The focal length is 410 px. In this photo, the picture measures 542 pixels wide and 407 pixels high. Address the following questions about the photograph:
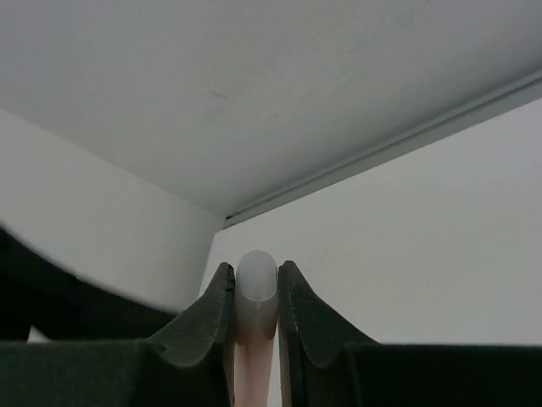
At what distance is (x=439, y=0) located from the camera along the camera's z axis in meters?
0.427

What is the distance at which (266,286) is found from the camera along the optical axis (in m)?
0.119

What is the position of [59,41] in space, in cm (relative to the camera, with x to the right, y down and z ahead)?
(-32.1, -24.5, 60.3)

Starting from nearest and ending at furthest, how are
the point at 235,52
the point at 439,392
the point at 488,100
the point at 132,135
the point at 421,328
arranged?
the point at 439,392 < the point at 421,328 < the point at 488,100 < the point at 235,52 < the point at 132,135

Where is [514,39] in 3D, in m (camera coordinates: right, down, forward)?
(0.267, -0.179, 0.445)

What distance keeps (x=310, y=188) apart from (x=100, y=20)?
0.419 metres

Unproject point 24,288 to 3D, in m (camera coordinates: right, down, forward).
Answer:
(-0.112, 0.038, 0.179)

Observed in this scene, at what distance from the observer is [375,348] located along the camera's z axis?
0.034 meters

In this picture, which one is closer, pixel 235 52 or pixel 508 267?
pixel 508 267

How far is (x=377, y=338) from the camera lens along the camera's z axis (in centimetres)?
44.7

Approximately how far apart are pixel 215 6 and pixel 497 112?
360 mm

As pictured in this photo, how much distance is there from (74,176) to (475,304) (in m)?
0.760

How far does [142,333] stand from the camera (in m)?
0.207

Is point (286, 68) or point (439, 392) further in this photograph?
point (286, 68)

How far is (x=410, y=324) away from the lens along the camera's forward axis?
0.423 meters

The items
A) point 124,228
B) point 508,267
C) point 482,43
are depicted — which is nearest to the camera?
point 508,267

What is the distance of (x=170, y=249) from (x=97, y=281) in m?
0.176

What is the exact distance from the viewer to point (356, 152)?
663 mm

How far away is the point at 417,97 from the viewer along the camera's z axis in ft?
1.785

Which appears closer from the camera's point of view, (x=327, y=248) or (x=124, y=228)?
(x=327, y=248)

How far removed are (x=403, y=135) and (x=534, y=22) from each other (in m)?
0.206

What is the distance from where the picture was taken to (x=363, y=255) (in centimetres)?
51.8

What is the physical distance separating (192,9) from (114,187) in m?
0.484
